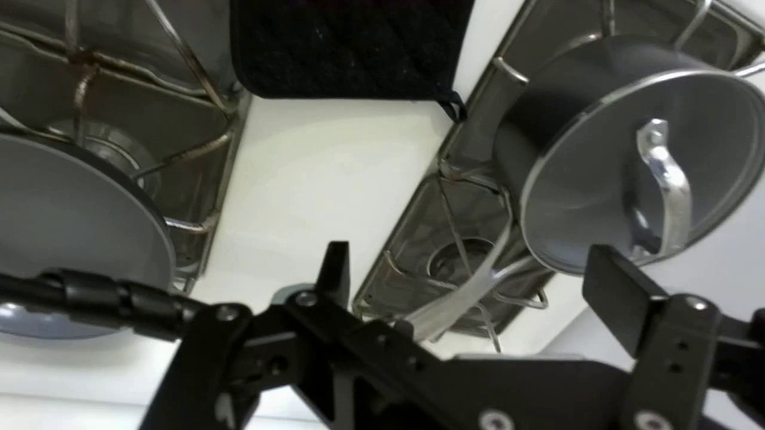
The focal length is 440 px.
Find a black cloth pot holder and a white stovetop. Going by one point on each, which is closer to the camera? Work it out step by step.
Black cloth pot holder: pixel (317, 48), depth ≈ 32.2 cm
White stovetop: pixel (336, 156), depth ≈ 39.5 cm
Compare the depths: 32.2 < 39.5
Answer: black cloth pot holder
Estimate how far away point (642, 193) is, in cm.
29.1
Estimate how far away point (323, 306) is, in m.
0.114
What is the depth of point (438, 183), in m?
0.423
